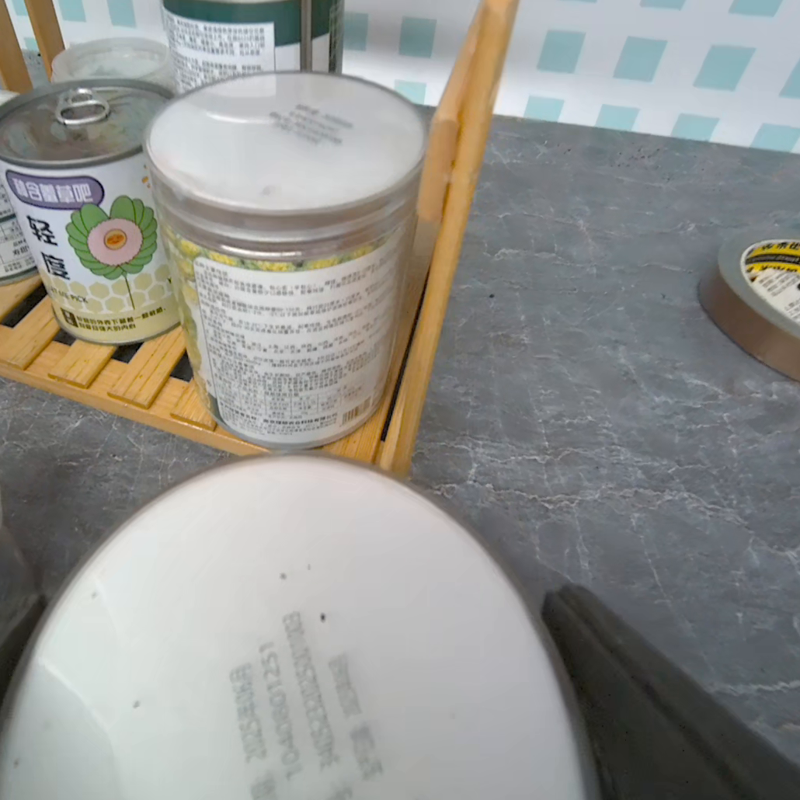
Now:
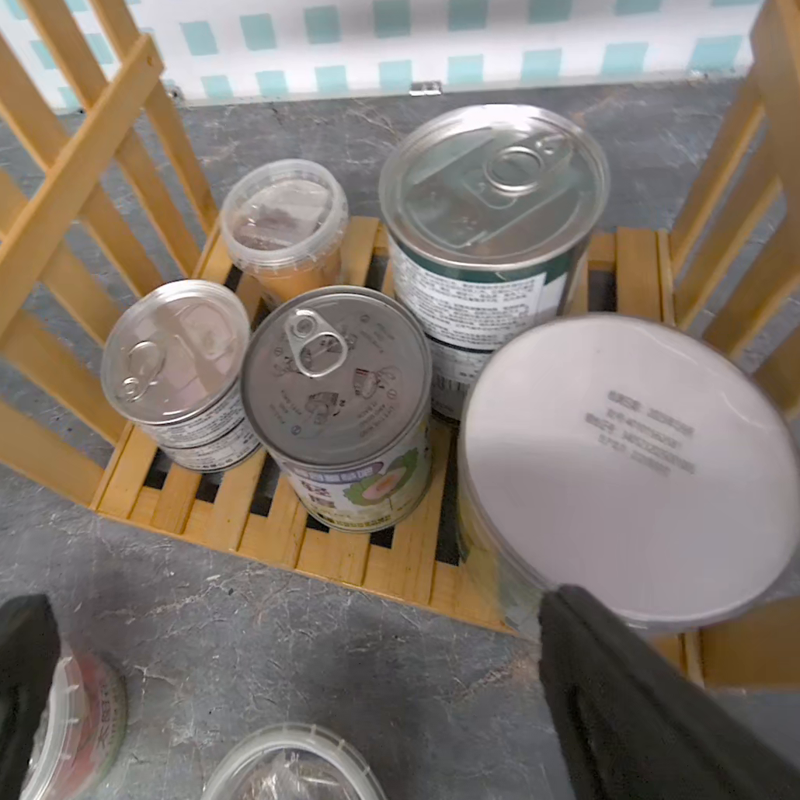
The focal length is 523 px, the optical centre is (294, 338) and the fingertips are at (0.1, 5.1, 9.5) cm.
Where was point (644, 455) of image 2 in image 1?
[305, 133]
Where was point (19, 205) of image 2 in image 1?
out of view
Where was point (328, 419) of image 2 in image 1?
[63, 146]
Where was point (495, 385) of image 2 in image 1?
[206, 98]
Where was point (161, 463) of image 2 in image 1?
out of view
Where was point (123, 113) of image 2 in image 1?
out of view
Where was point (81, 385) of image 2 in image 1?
out of view
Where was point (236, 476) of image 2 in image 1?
[0, 292]
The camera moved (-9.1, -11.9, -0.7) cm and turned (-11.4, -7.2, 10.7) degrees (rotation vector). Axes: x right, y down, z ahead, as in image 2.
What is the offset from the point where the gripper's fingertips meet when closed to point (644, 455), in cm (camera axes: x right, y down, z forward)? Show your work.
Same point in image 1: (305, 133)
Lens distortion: small
Corrected for the turn = (305, 133) rotated by (11.4, 7.2, -10.7) degrees = (322, -5)
Parallax in y = -5 - 455 = -460 px
Pixels from centre = -5 - 338 = -343 px
Depth = (focal length * move down - pixels from centre * move ahead) / parallax = (523 * (-11.9) - (-343) * (-0.7)) / (-460) = (-6223.7 - 240.1) / (-460) = -6463.8 / (-460) = 14.1 cm
Right of the camera: about 9.5 cm
Down from the camera: about 2.9 cm
From the fingertips = (right, down, depth) - fingertips = (9.5, 2.9, 14.1) - (0.1, 5.1, 9.5) = (9.4, -2.2, 4.6) cm
Between the fingers? no
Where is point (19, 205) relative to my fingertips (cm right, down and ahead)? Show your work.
Same point in image 1: out of view, so can't triangulate
Depth by eye: about 22.5 cm
Right of the camera: about -11.9 cm
Down from the camera: about -5.3 cm
From the fingertips = (right, down, depth) - fingertips = (-11.9, -5.3, 22.5) - (0.1, 5.1, 9.5) = (-12.0, -10.4, 13.0) cm
Between the fingers? no
